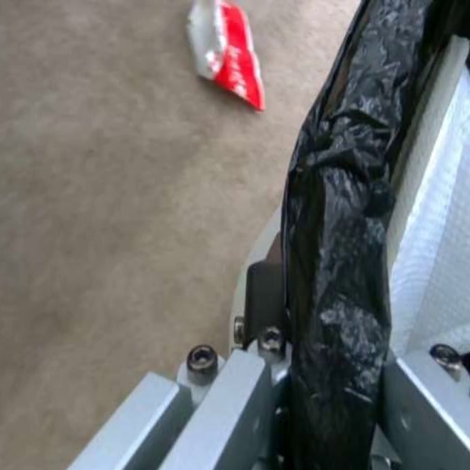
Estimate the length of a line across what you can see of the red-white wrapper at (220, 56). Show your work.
Actual size ≈ 9.7 cm
Edges: (195, 63), (254, 48)
Apparent size = √((254 − 195)² + (63 − 48)²) = 61 px
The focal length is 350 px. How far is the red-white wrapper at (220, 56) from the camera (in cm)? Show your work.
Distance from the camera = focal length × actual size / apparent size = 350 × 9.7 / 61 = 55.7 cm
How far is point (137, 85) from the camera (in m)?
0.512
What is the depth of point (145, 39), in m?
0.541
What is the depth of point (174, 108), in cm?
52.5
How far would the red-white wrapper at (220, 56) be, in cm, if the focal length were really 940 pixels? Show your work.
Distance from the camera = focal length × actual size / apparent size = 940 × 9.7 / 61 = 149.5 cm
